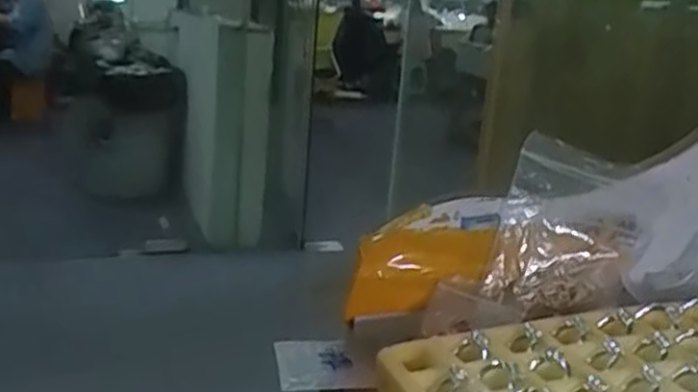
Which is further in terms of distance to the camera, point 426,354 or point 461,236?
point 461,236

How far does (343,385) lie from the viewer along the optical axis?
376mm

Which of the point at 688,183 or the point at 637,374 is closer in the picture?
the point at 637,374

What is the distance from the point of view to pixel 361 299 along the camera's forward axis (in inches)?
16.30

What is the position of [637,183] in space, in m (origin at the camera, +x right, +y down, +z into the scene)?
(0.167, -0.008, 0.428)

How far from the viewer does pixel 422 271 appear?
41.4 cm

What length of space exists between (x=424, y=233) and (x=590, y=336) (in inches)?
4.08

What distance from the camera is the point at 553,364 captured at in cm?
32.9

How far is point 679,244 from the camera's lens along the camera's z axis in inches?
17.57

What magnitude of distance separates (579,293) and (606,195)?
0.196 ft

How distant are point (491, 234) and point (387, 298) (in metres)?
0.068

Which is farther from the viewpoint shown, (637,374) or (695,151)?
(695,151)

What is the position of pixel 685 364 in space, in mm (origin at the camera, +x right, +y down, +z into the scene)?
(149, 75, 329)

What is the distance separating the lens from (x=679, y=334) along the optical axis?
1.161 feet

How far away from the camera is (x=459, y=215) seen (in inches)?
16.14

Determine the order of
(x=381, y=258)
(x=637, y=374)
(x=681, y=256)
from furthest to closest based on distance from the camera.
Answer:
(x=681, y=256), (x=381, y=258), (x=637, y=374)

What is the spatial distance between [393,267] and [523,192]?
0.272 ft

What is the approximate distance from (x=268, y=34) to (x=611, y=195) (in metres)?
2.549

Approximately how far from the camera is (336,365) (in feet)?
1.284

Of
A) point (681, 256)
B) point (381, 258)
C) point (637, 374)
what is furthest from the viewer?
point (681, 256)

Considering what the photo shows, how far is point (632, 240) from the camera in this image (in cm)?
42.6

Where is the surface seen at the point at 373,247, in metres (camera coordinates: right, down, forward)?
(0.014, 0.028, 0.408)

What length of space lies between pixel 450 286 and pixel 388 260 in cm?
3.8
